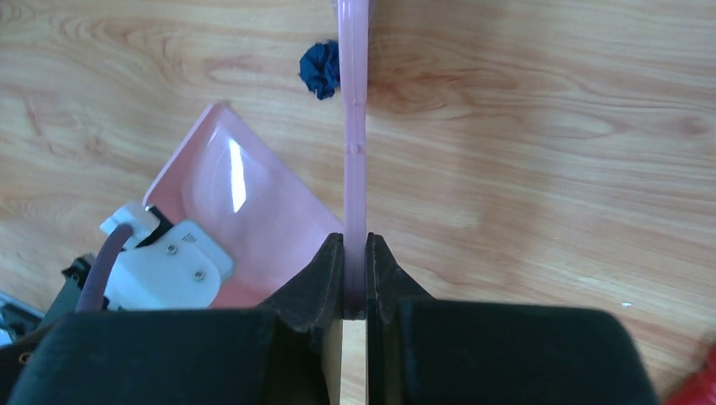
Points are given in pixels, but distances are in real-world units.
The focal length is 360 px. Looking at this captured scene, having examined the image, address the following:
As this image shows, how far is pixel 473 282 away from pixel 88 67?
0.357 meters

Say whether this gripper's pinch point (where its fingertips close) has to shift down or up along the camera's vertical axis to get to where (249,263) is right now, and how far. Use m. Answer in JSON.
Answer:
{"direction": "down", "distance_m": 0.036}

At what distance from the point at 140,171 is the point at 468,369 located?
36.2 cm

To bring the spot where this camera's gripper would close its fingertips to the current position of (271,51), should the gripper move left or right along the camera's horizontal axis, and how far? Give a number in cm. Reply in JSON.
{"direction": "left", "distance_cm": 4.9}

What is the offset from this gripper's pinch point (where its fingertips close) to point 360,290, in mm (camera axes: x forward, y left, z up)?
(-30, -8, -12)

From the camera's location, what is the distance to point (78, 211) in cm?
38.6

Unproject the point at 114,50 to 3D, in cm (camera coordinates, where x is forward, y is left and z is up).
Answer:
(29.1, 19.4, 12.2)

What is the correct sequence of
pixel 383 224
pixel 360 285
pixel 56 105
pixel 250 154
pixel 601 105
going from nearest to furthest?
pixel 360 285, pixel 601 105, pixel 383 224, pixel 250 154, pixel 56 105

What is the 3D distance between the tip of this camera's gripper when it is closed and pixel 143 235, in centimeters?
10.2

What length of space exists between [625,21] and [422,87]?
97mm

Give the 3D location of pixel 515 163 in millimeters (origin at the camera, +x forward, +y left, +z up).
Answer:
(203, -90, 21)

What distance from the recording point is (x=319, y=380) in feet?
0.241

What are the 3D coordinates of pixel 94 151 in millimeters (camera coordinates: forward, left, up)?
(342, 248, 47)

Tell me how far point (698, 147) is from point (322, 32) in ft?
0.669

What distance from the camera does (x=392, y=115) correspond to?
0.724 ft

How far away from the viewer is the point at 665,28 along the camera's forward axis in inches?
6.30

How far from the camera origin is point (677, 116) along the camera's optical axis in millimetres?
169

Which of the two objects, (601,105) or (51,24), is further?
(51,24)

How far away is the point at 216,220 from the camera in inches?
12.10

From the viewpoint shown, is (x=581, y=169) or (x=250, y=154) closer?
(x=581, y=169)

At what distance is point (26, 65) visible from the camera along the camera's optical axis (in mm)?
339

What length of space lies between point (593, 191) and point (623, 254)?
0.040 m

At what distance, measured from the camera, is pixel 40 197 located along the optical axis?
40.6 cm

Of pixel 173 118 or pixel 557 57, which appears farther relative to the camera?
pixel 173 118

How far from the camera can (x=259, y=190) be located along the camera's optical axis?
280mm

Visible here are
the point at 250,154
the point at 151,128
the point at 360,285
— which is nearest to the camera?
the point at 360,285

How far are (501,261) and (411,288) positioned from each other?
0.510ft
